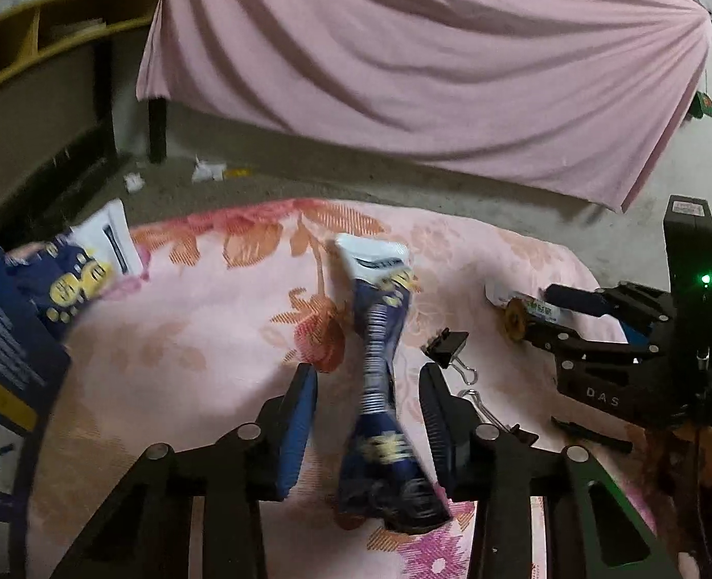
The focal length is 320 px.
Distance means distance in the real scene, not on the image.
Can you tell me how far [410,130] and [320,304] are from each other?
839 millimetres

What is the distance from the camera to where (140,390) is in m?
0.094

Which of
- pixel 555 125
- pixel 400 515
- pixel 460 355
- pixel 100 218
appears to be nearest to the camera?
pixel 400 515

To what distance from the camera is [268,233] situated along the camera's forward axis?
179mm

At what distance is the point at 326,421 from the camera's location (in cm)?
11.3

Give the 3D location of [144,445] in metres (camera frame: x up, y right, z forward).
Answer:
(-0.053, -0.074, 0.081)

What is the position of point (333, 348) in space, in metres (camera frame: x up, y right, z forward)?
(-0.027, -0.011, 0.143)

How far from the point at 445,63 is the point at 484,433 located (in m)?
0.940

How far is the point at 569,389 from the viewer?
0.438ft

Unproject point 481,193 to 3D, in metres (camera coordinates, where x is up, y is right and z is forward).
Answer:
(0.360, 0.468, 1.078)

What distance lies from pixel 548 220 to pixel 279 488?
1.382m

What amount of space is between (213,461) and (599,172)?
1.284 metres

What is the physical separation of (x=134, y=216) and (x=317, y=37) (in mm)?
733

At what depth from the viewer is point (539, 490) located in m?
0.058

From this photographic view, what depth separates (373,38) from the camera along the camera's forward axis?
0.650 meters

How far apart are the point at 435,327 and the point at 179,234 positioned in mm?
161

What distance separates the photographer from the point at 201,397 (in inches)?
4.00

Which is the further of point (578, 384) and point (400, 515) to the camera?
point (578, 384)

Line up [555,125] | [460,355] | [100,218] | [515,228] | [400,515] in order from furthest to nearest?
[515,228]
[555,125]
[460,355]
[100,218]
[400,515]

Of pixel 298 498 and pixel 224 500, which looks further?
pixel 298 498

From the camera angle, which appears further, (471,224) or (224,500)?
(471,224)

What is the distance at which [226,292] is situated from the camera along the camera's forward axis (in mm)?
145

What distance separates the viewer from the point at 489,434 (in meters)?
0.073
